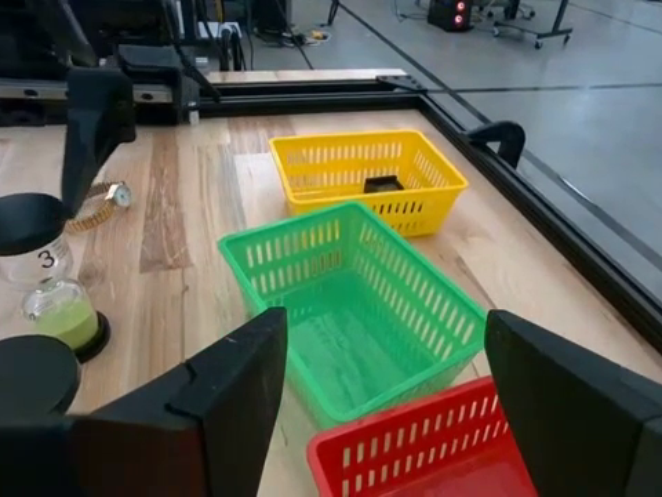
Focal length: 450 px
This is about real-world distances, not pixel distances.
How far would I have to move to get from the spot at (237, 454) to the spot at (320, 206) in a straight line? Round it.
27 cm
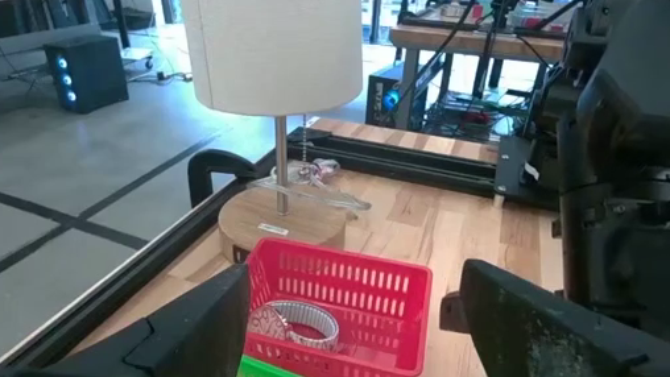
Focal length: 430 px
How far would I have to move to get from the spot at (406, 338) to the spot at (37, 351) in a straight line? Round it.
28 cm
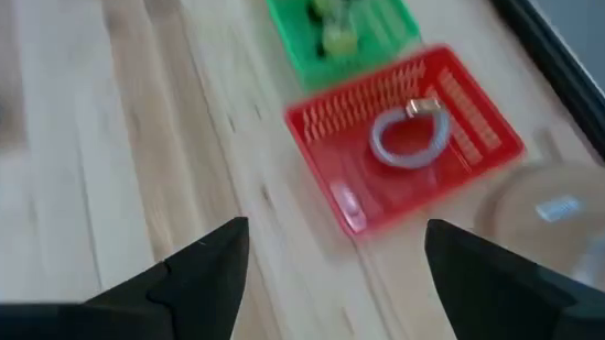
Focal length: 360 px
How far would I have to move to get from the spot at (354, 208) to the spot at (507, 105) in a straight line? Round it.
19 cm
